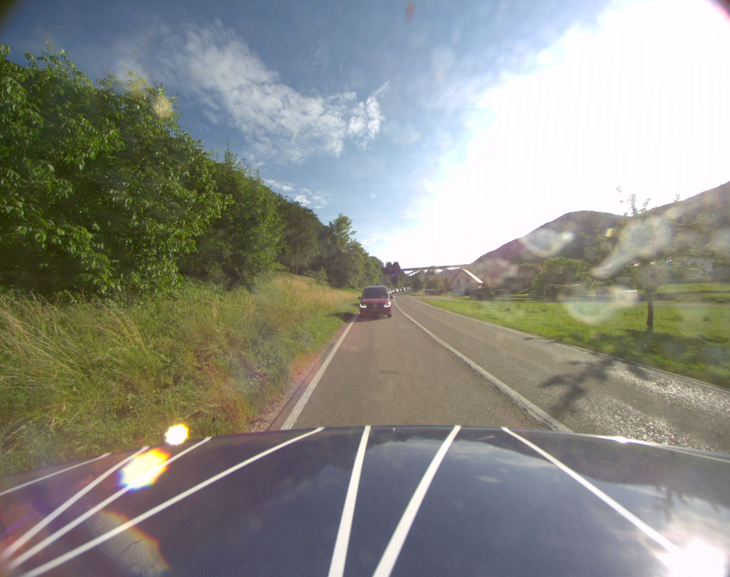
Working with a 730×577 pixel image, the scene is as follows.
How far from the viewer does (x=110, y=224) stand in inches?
286

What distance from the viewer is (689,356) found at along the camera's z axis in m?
6.71

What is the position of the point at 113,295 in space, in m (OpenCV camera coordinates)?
(-6.81, 0.19, 7.30)

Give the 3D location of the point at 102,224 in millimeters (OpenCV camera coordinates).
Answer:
(-6778, -1645, 7007)

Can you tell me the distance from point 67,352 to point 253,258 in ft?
34.6

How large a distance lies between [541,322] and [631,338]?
3970 mm

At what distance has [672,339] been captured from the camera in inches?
344

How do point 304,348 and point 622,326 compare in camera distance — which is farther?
point 622,326

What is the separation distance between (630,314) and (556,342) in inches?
599

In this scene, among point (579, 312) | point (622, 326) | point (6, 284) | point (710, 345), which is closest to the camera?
point (6, 284)

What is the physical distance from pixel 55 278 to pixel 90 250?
835 millimetres

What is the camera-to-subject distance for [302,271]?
2695 inches

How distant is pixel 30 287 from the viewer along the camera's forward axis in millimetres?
5514

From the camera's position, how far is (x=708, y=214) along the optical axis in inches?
426

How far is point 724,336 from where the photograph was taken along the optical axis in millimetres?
9608

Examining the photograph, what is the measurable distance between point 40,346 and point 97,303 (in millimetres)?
2869

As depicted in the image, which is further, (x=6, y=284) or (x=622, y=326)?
(x=622, y=326)

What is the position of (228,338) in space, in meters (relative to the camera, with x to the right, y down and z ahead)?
(-3.56, 1.30, 6.98)

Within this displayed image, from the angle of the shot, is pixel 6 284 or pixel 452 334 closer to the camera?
pixel 6 284

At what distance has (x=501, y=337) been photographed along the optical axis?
854 centimetres

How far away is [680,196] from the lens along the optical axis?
10.8 m

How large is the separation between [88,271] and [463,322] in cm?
1254

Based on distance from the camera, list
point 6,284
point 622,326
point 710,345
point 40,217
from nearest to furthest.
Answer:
point 6,284
point 40,217
point 710,345
point 622,326
